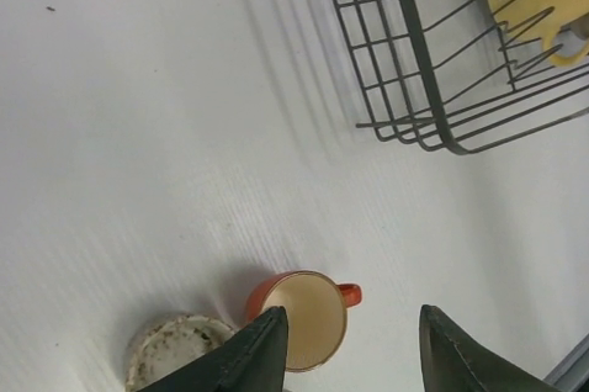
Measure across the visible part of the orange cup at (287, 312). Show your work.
Physical size ≈ 6.7 cm
Edge pixels: (250, 295), (342, 337)
Size in the image = √((342 - 250)² + (337 - 295)²) = 101 px
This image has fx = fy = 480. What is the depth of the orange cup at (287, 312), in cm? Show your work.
Depth = focal length × physical size / size in the image = 480 × 6.7 / 101 = 31.8 cm
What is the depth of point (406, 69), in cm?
40.4
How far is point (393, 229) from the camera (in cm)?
40.9
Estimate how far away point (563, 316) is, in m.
0.552
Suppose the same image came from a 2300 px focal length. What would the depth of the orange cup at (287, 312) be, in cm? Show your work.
Depth = focal length × physical size / size in the image = 2300 × 6.7 / 101 = 152.6 cm
